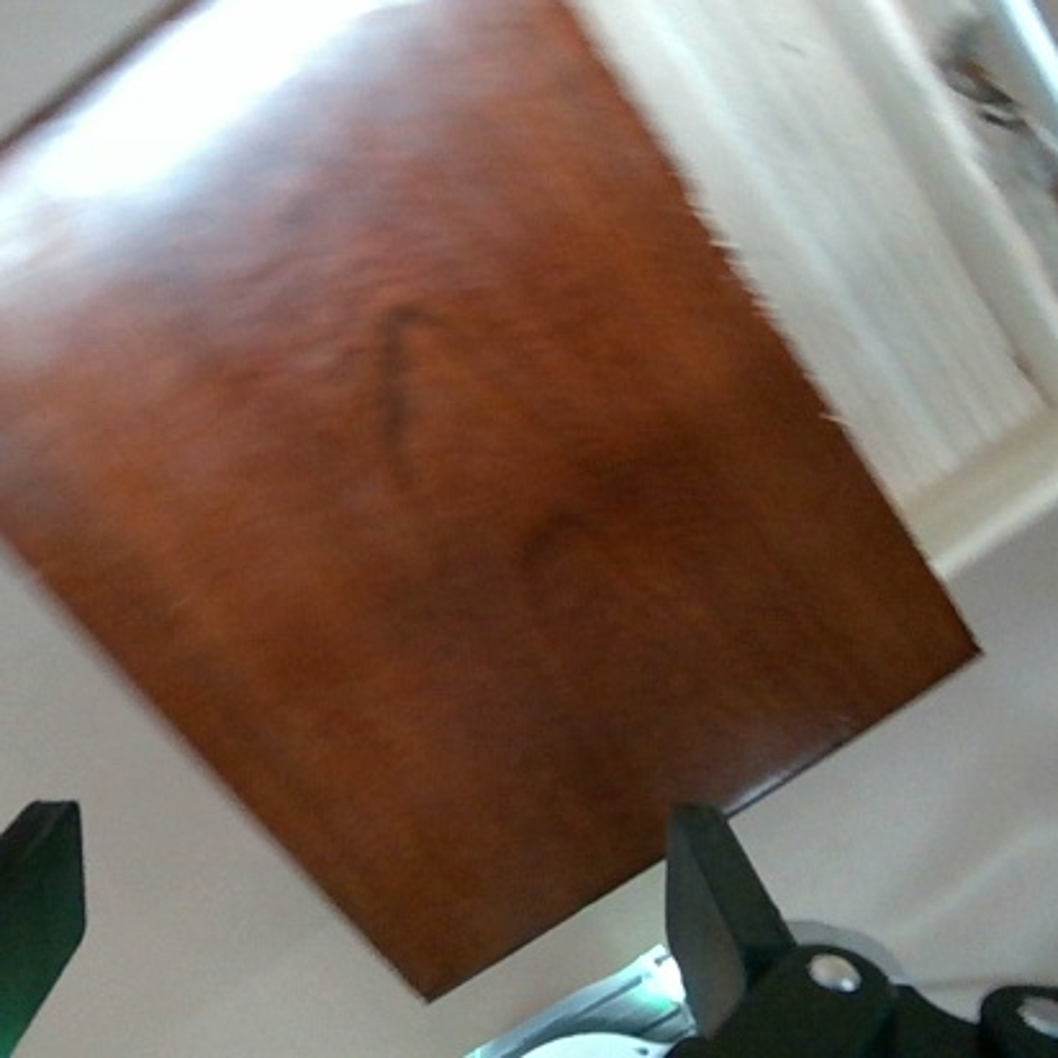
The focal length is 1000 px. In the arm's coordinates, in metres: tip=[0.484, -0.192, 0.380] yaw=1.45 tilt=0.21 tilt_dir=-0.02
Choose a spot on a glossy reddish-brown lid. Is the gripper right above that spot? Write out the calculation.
Glossy reddish-brown lid: pixel (381, 442)
Spot straight below the gripper: (395, 482)
Offset right in the image ≈ -0.005 m
Offset up in the image ≈ 0.014 m
Image right, in the arm's axes = (cos(yaw), sin(yaw)) = (cos(1.45), sin(1.45)) = (0.121, 0.993)
Image up, in the arm's axes = (-sin(yaw), cos(yaw)) = (-0.993, 0.121)
Move = offset right × image right + offset up × image up = -0.005 × (0.121, 0.993) + 0.014 × (-0.993, 0.121) = (-0.015, -0.003) m
Target = tip + move = (0.484, -0.192) + (-0.015, -0.003) = (0.469, -0.195) m
Length of the move = √((-0.015)² + (-0.003)²) = 0.015 m
Lined up (within 0.02 m)? 0.015 < 0.02, so yes
